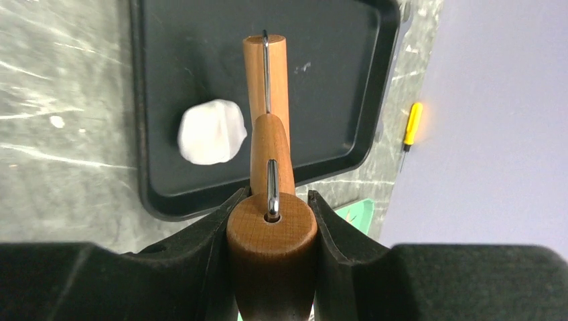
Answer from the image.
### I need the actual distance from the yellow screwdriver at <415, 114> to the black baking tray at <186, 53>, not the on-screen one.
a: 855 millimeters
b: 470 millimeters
b

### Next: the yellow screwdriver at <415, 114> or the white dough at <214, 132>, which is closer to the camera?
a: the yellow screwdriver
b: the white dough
b

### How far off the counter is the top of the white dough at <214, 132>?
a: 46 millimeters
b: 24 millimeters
b

